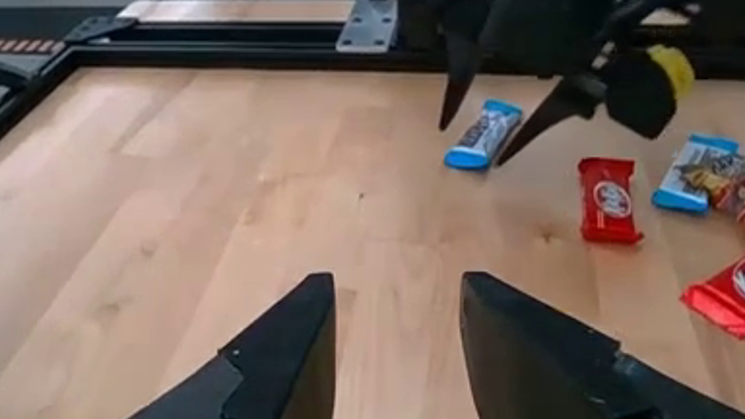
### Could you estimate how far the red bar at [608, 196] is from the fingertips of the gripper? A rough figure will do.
about 0.35 meters

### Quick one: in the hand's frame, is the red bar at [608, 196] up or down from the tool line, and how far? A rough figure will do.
down 0.08 meters

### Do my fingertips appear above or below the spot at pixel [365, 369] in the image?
above

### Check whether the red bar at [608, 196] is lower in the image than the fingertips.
no

